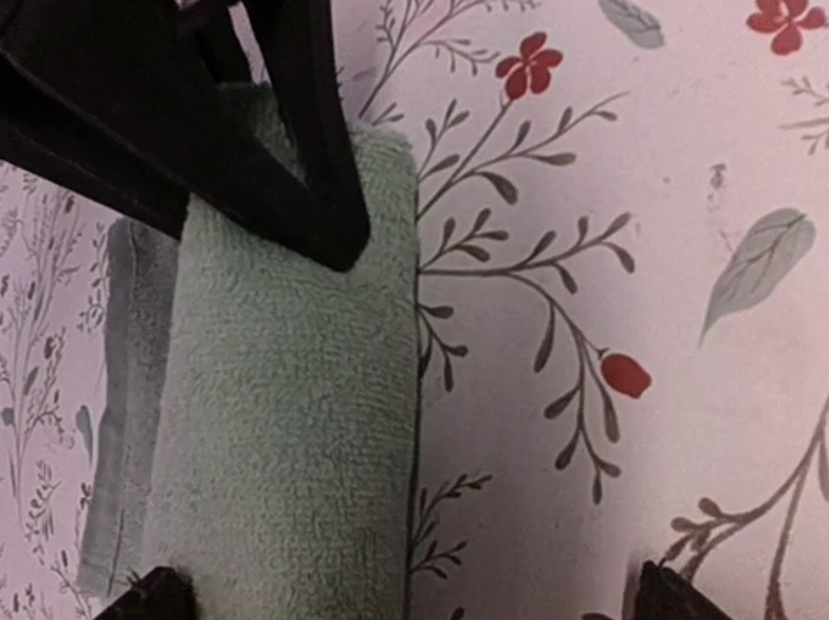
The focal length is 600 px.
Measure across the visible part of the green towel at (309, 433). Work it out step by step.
Real size ≈ 5.0 cm
Opposite edges: (160, 424), (414, 440)
Size in pixels = √((414 − 160)² + (440 − 424)²) = 255 px
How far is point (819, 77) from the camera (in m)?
0.096
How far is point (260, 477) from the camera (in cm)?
9.7
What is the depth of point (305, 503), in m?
0.097
